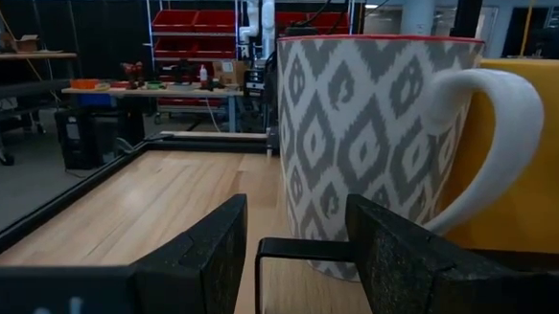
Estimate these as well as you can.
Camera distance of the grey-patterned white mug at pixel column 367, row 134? Approximately 13.1 centimeters
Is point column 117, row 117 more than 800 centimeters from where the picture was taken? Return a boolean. False
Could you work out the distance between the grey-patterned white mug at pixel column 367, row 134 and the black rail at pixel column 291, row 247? Approximately 5.7 centimeters
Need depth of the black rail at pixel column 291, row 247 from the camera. Approximately 12.5 centimeters
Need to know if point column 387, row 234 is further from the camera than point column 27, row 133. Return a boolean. False
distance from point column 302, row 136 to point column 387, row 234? Approximately 7.9 centimeters
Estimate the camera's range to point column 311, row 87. Approximately 13.8 centimeters
